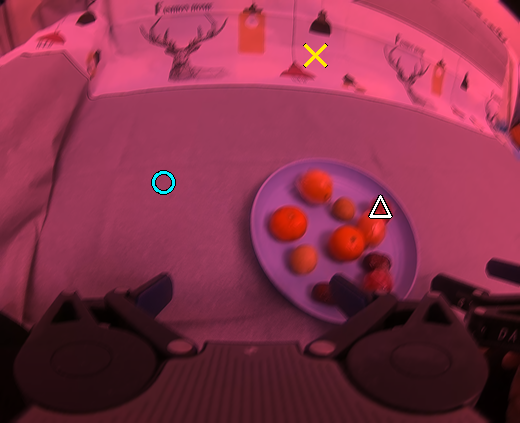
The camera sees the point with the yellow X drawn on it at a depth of 0.472 m.
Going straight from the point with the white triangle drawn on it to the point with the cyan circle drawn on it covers 0.261 m.
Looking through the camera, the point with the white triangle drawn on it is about 0.261 m away.
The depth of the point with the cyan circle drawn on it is 0.276 m.
